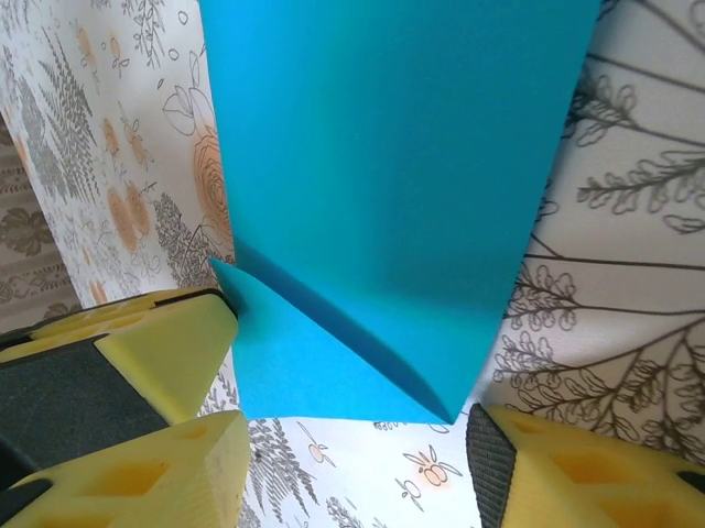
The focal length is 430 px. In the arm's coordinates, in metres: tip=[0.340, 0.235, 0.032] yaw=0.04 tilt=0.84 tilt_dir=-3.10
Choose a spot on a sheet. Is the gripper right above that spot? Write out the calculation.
Sheet: pixel (387, 144)
Going straight down, the gripper lands at: (414, 389)
Gap right in the image ≈ -0.010 m
Gap up in the image ≈ 0.056 m
Image right, in the arm's axes = (cos(yaw), sin(yaw)) = (cos(0.04), sin(0.04)) = (0.999, 0.040)
Image up, in the arm's axes = (-sin(yaw), cos(yaw)) = (-0.040, 0.999)
Move = gap right × image right + gap up × image up = -0.010 × (0.999, 0.040) + 0.056 × (-0.040, 0.999) = (-0.012, 0.056) m
Target = tip + move = (0.340, 0.235) + (-0.012, 0.056) = (0.328, 0.291) m
Length of the move = √((-0.012)² + 0.056²) = 0.057 m
Lined up (within 0.02 m)? 0.057 ≥ 0.02, so no
